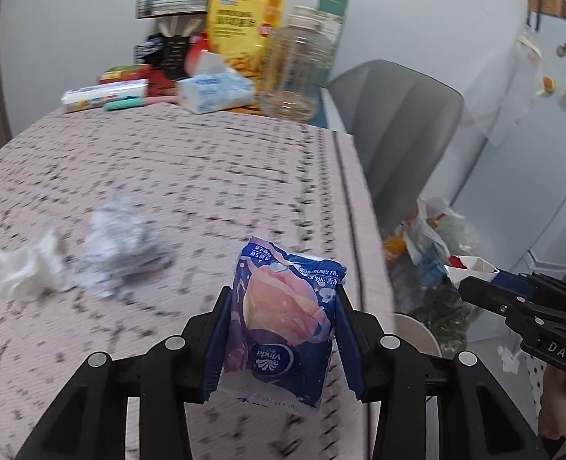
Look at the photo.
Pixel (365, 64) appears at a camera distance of 73.6 centimeters.
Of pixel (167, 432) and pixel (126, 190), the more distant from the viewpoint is pixel (126, 190).
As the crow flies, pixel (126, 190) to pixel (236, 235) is 14.4 centimeters.
